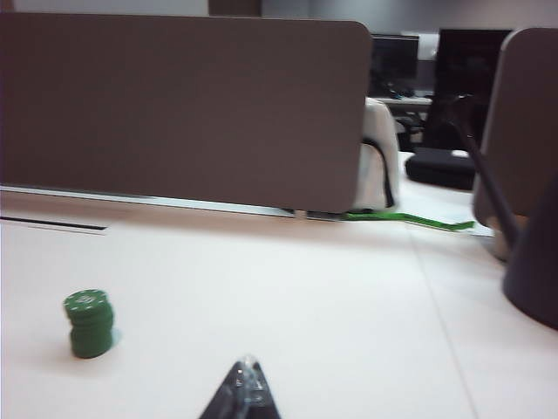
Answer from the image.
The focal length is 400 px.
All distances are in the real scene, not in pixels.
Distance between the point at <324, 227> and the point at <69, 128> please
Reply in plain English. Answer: The vector from the point at <324, 227> to the point at <69, 128> has a length of 0.514 m.
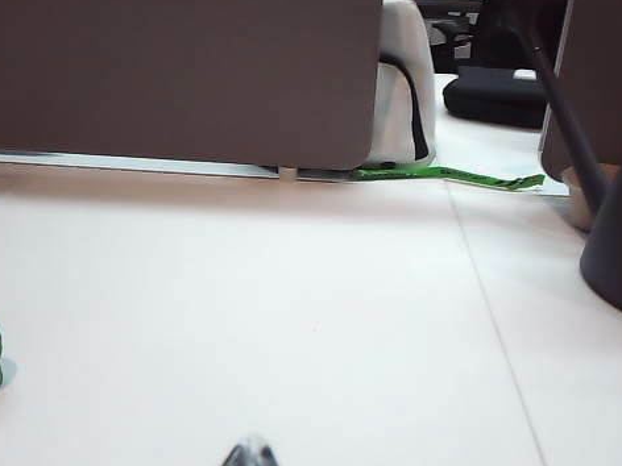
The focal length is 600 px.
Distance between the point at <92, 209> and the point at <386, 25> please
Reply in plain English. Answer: The vector from the point at <92, 209> to the point at <386, 25> has a length of 0.408 m.
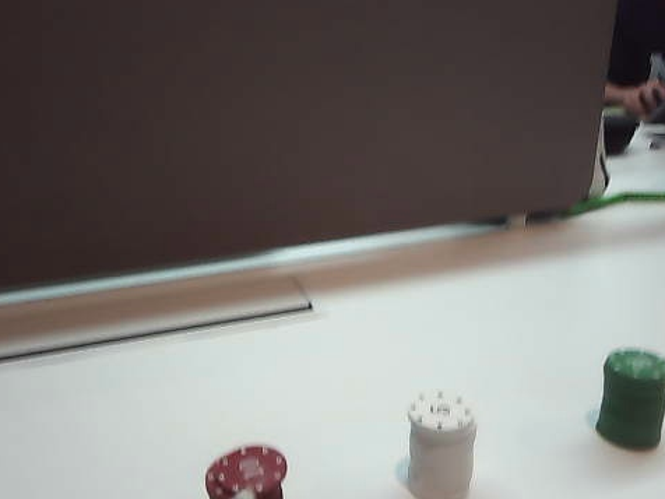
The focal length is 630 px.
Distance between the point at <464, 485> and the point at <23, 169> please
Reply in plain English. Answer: The vector from the point at <464, 485> to the point at <23, 169> has a length of 0.512 m.
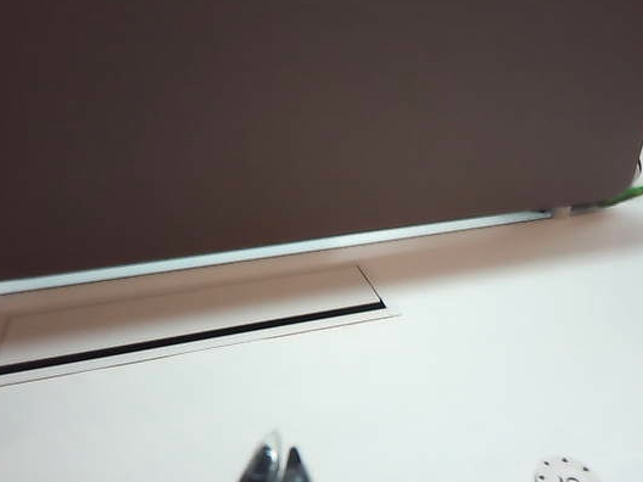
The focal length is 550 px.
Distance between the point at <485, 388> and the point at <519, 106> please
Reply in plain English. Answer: The vector from the point at <485, 388> to the point at <519, 106> has a length of 0.352 m.
